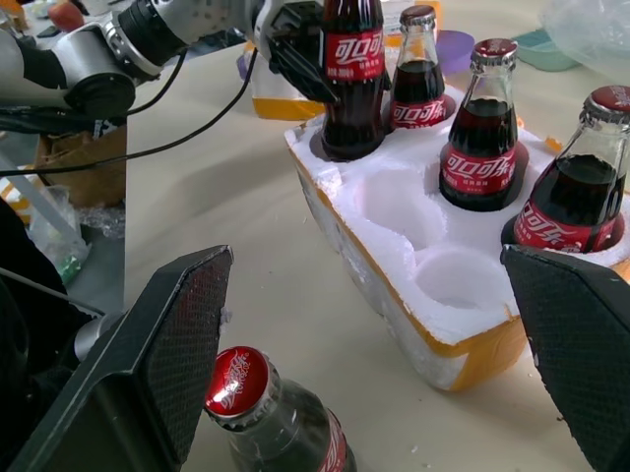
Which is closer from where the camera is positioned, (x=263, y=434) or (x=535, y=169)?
(x=263, y=434)

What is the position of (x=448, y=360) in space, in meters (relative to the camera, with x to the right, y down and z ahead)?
(0.078, 0.071, 0.219)

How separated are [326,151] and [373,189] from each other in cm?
5.8

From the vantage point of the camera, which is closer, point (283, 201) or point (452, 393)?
point (452, 393)

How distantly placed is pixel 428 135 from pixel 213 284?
274 millimetres

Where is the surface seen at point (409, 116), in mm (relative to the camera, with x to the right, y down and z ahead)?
(83, -100, 324)

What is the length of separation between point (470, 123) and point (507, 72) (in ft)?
0.114

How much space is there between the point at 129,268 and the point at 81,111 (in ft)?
0.539

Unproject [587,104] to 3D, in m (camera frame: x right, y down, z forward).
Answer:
(0.134, -0.064, 0.186)

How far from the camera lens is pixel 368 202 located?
29.8cm

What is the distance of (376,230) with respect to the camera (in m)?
0.261

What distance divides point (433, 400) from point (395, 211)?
13.5 cm

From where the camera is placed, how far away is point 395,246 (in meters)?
0.250

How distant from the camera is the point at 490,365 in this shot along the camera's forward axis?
24.7cm

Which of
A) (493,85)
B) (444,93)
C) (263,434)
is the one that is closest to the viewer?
(263,434)

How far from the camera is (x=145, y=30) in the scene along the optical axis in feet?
1.164

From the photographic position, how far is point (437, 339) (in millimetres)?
205

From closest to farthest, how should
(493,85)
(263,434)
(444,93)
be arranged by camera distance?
(263,434) → (493,85) → (444,93)

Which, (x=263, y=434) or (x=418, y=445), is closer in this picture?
(x=263, y=434)

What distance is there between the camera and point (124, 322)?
2.53 inches

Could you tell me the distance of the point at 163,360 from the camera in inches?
2.41

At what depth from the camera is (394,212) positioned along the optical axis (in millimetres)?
292
